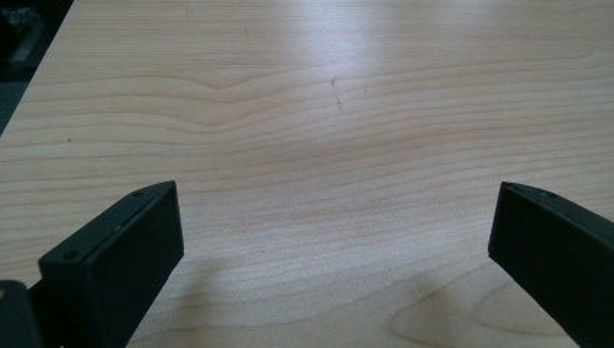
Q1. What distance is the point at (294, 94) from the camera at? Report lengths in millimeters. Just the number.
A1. 158

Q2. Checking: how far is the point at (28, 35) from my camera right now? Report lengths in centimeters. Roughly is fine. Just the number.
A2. 123

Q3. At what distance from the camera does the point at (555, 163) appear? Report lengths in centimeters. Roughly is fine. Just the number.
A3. 14

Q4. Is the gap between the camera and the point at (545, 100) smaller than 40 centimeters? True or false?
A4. True.

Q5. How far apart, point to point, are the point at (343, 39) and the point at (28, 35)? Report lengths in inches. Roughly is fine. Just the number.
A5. 63

